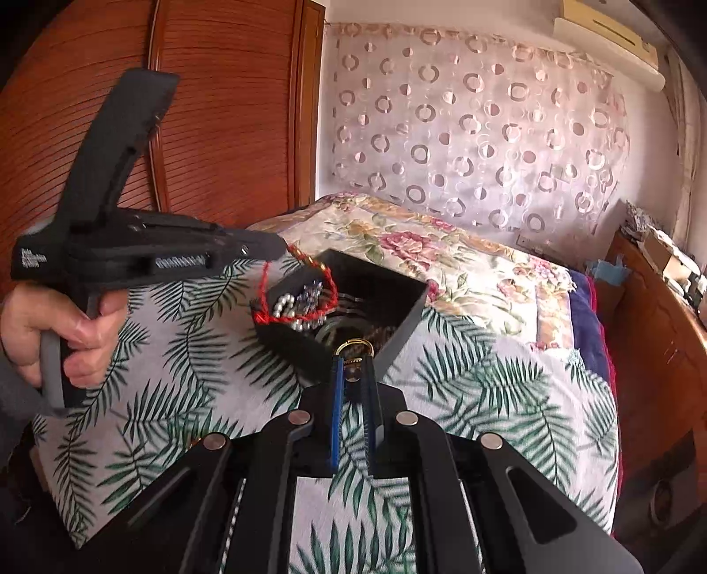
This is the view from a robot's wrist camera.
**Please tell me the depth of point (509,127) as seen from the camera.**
133.0 cm.

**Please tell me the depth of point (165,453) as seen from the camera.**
16.2 cm.

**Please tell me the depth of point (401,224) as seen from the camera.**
126.6 cm.

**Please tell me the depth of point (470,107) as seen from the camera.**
138.4 cm.

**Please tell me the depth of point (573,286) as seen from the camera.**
93.4 cm.

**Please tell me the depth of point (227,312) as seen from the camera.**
30.6 cm.

